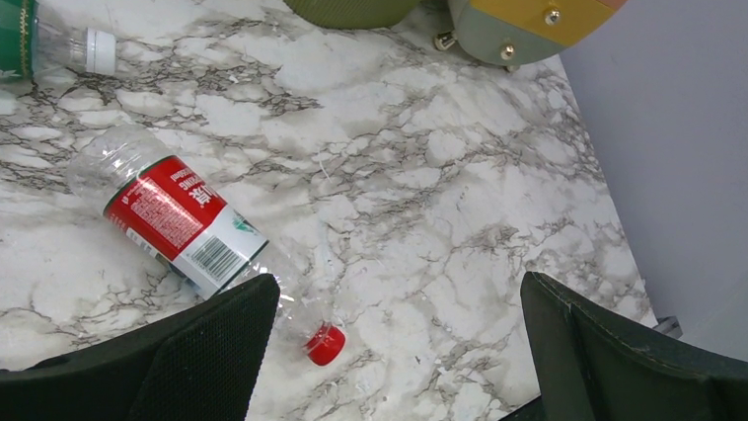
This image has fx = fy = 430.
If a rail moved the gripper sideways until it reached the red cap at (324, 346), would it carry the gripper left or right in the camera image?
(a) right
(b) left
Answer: (b) left
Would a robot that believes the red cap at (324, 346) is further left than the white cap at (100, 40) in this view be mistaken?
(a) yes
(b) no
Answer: (a) yes
